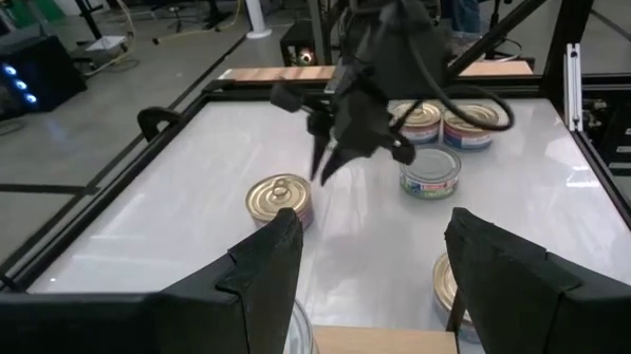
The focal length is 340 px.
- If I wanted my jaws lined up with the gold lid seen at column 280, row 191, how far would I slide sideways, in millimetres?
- 93 millimetres to the left
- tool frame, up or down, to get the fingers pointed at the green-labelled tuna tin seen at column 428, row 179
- Down
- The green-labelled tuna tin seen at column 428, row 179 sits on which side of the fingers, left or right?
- Right
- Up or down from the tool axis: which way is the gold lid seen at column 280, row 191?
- Down
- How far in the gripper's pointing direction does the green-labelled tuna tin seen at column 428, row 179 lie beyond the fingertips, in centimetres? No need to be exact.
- About 34 centimetres
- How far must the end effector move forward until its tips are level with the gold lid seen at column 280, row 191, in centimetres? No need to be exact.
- About 32 centimetres
